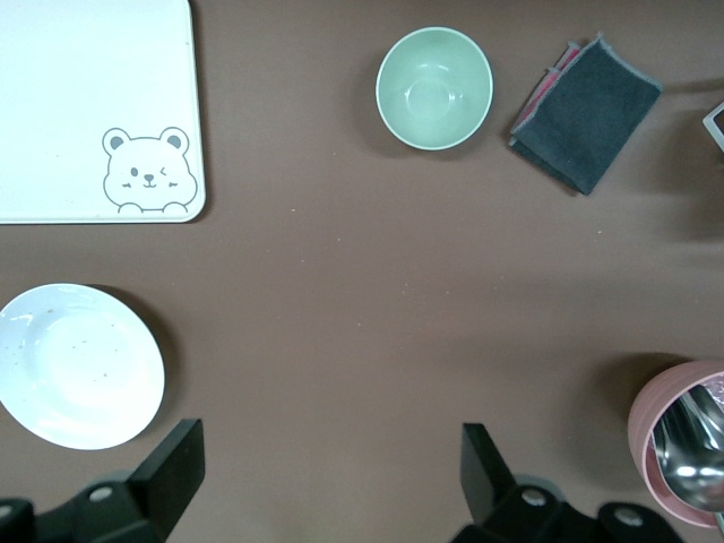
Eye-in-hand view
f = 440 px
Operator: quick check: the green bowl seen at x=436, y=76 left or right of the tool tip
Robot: Right
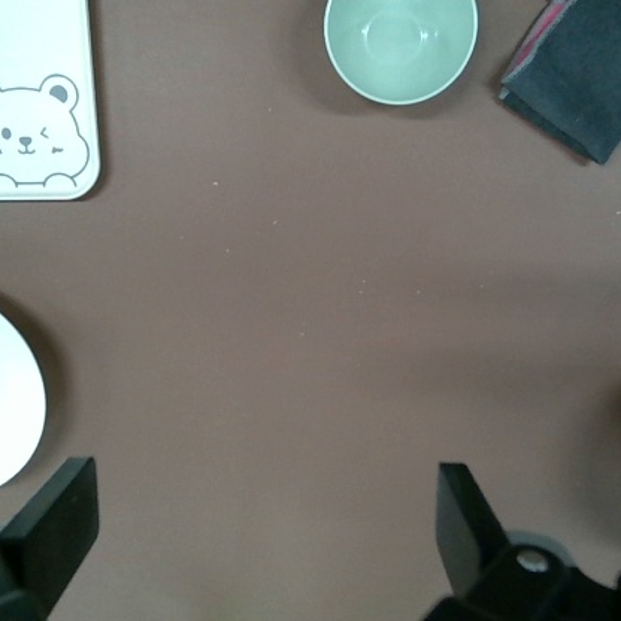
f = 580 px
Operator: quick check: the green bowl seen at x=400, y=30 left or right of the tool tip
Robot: Right
